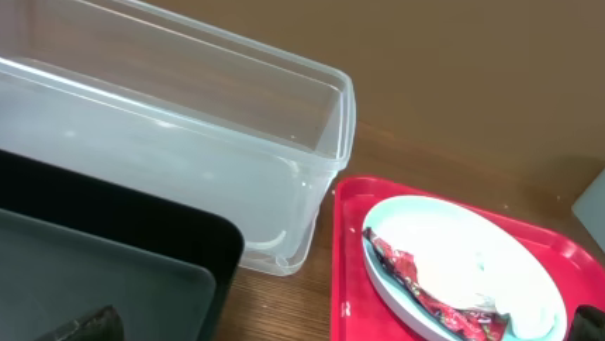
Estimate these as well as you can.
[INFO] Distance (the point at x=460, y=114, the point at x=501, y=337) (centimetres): 34.4
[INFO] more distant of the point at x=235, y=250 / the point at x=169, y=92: point at x=169, y=92
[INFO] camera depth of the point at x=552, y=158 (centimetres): 61.0
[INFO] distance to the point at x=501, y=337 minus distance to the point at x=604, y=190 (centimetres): -22.2
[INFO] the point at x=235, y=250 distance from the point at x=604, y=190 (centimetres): 48.8
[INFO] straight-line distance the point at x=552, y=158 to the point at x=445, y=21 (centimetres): 25.4
